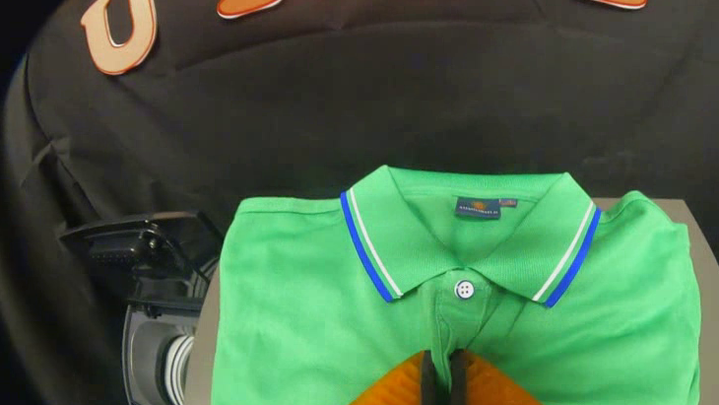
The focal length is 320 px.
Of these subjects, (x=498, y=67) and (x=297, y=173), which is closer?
(x=498, y=67)

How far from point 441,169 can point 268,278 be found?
1.775 ft

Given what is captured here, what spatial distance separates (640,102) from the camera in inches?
17.00

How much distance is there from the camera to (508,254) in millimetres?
154

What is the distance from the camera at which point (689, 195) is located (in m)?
0.570

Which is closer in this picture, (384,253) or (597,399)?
(597,399)

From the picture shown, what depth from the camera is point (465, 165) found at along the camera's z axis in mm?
639

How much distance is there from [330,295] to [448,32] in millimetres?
474

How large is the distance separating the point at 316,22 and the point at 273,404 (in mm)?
539

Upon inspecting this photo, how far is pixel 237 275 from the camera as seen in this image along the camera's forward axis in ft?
0.624

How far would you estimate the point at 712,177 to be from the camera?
490 millimetres

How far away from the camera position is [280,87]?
21.13 inches

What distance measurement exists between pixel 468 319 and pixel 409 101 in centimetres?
48.7

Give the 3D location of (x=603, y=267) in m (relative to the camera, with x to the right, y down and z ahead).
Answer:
(0.131, 0.040, 0.132)

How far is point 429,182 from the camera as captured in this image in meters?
0.224

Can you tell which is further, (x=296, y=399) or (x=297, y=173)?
(x=297, y=173)

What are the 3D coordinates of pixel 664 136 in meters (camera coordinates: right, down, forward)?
(0.689, -0.206, 0.469)

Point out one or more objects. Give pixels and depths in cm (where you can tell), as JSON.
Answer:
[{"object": "folded green polo shirt", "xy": [358, 358], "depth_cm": 13.9}, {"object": "small dark washing machine", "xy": [154, 358]}, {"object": "grey table", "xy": [716, 376]}]
